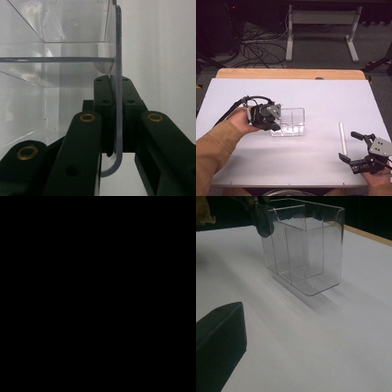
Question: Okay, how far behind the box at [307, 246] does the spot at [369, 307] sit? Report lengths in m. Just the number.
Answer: 0.047

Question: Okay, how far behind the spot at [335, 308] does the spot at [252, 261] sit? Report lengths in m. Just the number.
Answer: 0.137

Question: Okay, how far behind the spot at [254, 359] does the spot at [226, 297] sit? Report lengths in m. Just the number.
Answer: 0.097

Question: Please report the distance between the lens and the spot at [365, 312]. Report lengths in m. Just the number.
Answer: 0.274

